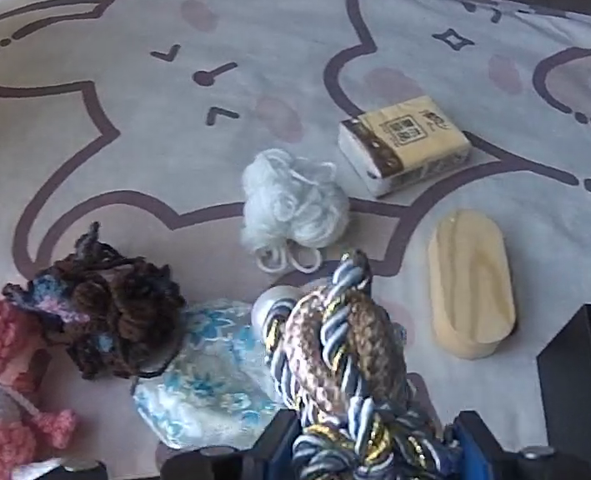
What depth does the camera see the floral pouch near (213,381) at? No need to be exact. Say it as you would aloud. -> thirty-one centimetres
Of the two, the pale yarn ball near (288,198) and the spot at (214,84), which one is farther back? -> the spot at (214,84)
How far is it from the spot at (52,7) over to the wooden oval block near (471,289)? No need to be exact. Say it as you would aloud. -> forty-five centimetres
